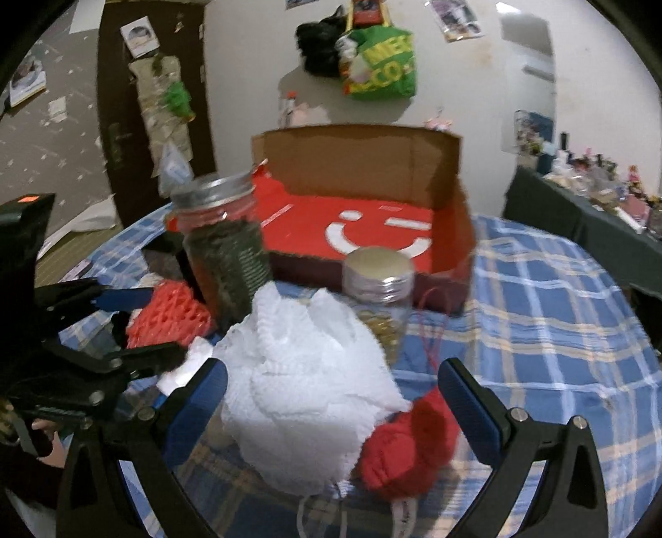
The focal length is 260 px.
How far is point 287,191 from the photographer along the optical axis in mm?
485

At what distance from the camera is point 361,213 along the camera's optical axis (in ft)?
1.276

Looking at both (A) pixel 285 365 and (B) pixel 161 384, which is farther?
(B) pixel 161 384

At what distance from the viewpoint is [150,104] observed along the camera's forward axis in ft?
2.902

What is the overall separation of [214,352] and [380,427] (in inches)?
3.49

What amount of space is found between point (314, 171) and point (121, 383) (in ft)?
1.427

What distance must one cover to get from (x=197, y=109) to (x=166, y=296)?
1682 millimetres

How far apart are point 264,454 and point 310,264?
0.158 metres

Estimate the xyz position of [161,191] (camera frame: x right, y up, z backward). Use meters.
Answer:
(-0.926, 0.444, -1.140)

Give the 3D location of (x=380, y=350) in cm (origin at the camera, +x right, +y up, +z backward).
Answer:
(2.3, -3.8, -11.3)

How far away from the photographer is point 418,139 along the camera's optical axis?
1.145 ft

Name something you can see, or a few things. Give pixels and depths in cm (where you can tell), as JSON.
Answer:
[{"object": "red box", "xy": [372, 231], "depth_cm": 33.7}, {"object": "white mesh pouf", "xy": [305, 399]}, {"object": "bench", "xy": [560, 330]}]

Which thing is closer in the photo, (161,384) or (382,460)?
(382,460)

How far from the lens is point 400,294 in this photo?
130 millimetres

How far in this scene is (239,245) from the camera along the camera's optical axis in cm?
14.9

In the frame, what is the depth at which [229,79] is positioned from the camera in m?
1.178

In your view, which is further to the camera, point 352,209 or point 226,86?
point 226,86

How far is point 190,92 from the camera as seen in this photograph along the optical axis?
113.4 centimetres
